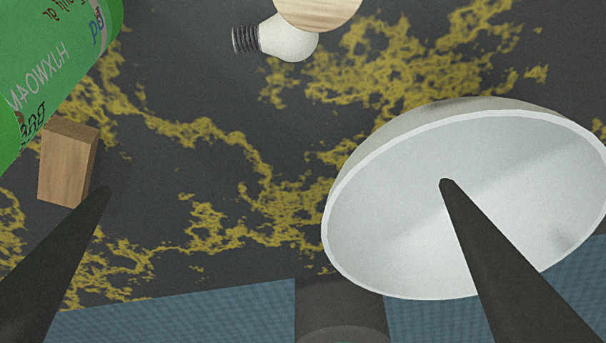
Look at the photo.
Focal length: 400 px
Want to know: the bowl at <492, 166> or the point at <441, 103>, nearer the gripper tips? Should be the point at <441, 103>.
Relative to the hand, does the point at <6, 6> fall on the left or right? left
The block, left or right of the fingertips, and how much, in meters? Looks like 0.12 meters left.
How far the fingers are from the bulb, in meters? The fingertips are 0.07 meters from the bulb.
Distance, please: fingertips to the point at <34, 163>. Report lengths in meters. That's about 0.19 meters.
